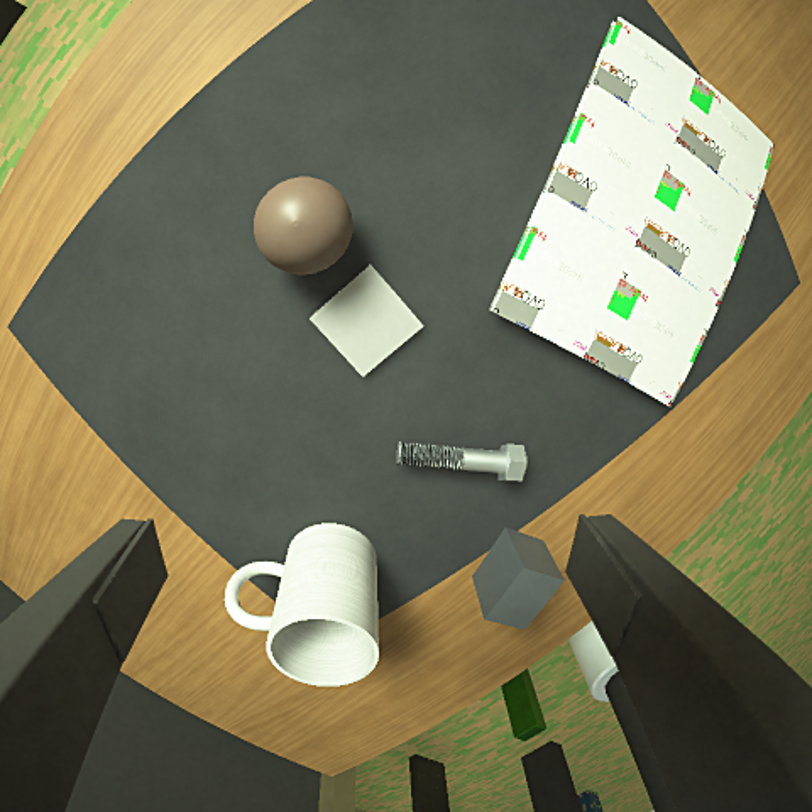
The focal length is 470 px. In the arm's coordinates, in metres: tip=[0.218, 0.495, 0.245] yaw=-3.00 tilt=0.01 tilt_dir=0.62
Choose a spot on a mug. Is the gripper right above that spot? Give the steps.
Mug: pixel (318, 589)
Spot straight below the gripper: (368, 336)
Gap right in the picture ≈ -0.031 m
Gap up in the picture ≈ -0.143 m
Picture right, in the arm's axes = (cos(yaw), sin(yaw)) = (cos(-3.00), sin(-3.00)) = (-0.990, -0.141)
Picture up, in the arm's axes = (-sin(yaw), cos(yaw)) = (0.141, -0.990)
Move = gap right × picture right + gap up × picture up = -0.031 × (-0.990, -0.141) + (-0.143) × (0.141, -0.990) = (0.011, 0.146) m
New position = tip + move = (0.218, 0.495) + (0.011, 0.146) = (0.229, 0.641) m
Distance to move = √(0.011² + 0.146²) = 0.146 m
Lined up (within 0.02 m)? 0.146 ≥ 0.02, so no
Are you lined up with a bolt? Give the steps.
Bolt: pixel (467, 459)
Spot straight below the gripper: (368, 336)
Gap right in the picture ≈ 0.066 m
Gap up in the picture ≈ -0.079 m
Picture right, in the arm's axes = (cos(yaw), sin(yaw)) = (cos(-3.00), sin(-3.00)) = (-0.990, -0.141)
Picture up, in the arm's axes = (-sin(yaw), cos(yaw)) = (0.141, -0.990)
Move = gap right × picture right + gap up × picture up = 0.066 × (-0.990, -0.141) + (-0.079) × (0.141, -0.990) = (-0.076, 0.069) m
New position = tip + move = (0.218, 0.495) + (-0.076, 0.069) = (0.142, 0.564) m
Distance to move = √((-0.076)² + 0.069²) = 0.103 m
Lined up (within 0.02 m)? 0.103 ≥ 0.02, so no
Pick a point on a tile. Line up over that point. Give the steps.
Tile: pixel (366, 320)
Spot straight below the gripper: (368, 336)
Gap right in the picture ≈ 0.000 m
Gap up in the picture ≈ 0.011 m
Picture right, in the arm's axes = (cos(yaw), sin(yaw)) = (cos(-3.00), sin(-3.00)) = (-0.990, -0.141)
Picture up, in the arm's axes = (-sin(yaw), cos(yaw)) = (0.141, -0.990)
Move = gap right × picture right + gap up × picture up = 0.000 × (-0.990, -0.141) + 0.011 × (0.141, -0.990) = (0.002, -0.011) m
New position = tip + move = (0.218, 0.495) + (0.002, -0.011) = (0.220, 0.484) m
Distance to move = √(0.002² + (-0.011)²) = 0.011 m
Lined up to begin with (within 0.02 m)? 0.011 < 0.02, so yes
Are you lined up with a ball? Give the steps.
Ball: pixel (303, 225)
Spot straight below the gripper: (368, 336)
Gap right in the picture ≈ -0.032 m
Gap up in the picture ≈ 0.069 m
Picture right, in the arm's axes = (cos(yaw), sin(yaw)) = (cos(-3.00), sin(-3.00)) = (-0.990, -0.141)
Picture up, in the arm's axes = (-sin(yaw), cos(yaw)) = (0.141, -0.990)
Move = gap right × picture right + gap up × picture up = -0.032 × (-0.990, -0.141) + 0.069 × (0.141, -0.990) = (0.041, -0.064) m
New position = tip + move = (0.218, 0.495) + (0.041, -0.064) = (0.259, 0.431) m
Distance to move = √(0.041² + (-0.064)²) = 0.076 m
Lined up (within 0.02 m)? 0.076 ≥ 0.02, so no
